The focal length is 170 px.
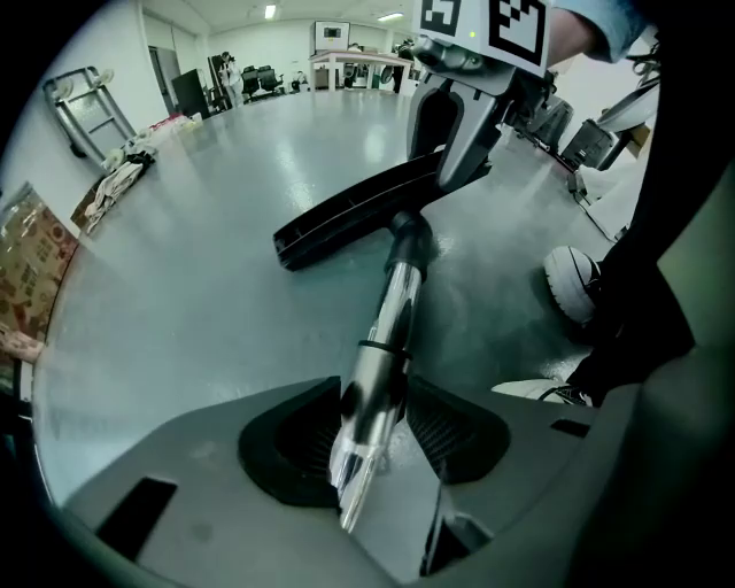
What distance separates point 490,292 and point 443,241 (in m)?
0.087

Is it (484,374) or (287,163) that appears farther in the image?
(287,163)

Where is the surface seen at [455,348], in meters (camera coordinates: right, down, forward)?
(0.085, 0.053, 0.160)

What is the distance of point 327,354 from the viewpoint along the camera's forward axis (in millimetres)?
141

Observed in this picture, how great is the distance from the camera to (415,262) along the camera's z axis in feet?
0.418

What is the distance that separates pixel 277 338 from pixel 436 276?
177mm

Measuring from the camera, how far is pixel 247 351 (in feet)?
0.433

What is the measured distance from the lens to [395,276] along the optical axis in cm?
12.6

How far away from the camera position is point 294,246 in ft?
0.516

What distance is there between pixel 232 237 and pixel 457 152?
269mm

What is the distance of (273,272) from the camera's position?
6.64 inches

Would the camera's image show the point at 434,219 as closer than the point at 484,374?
No

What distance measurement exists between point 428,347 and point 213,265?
0.260 m

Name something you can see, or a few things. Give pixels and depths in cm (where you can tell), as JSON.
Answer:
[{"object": "nozzle", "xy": [346, 213], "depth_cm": 15.0}, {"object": "wand", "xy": [385, 334]}, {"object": "metal cart", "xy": [86, 98]}]

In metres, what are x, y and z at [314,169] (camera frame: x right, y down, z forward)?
(-0.098, -0.220, 0.253)

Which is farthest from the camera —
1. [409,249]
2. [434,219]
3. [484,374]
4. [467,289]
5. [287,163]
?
[287,163]

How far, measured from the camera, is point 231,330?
138 millimetres

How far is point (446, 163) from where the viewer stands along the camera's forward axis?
0.424 feet
